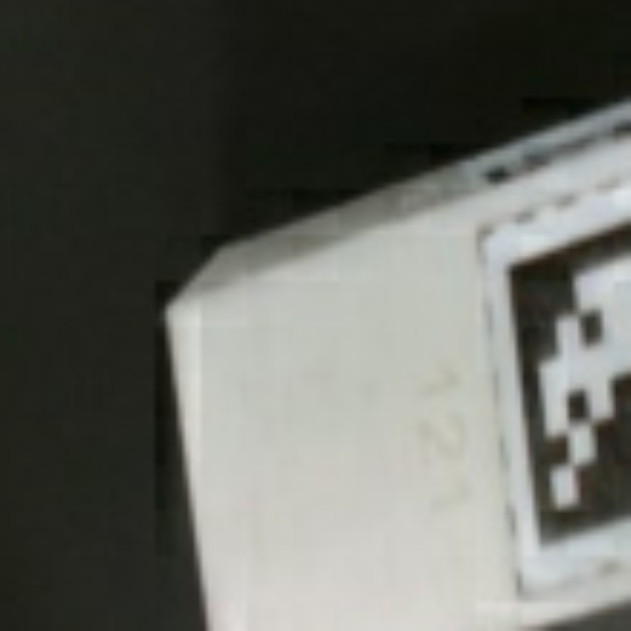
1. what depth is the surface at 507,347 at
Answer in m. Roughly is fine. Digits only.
0.11
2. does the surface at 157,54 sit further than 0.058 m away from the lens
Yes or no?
Yes.
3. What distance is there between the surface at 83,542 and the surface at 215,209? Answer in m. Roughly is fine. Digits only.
0.04
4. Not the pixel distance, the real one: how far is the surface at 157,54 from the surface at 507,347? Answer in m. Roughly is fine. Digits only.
0.06
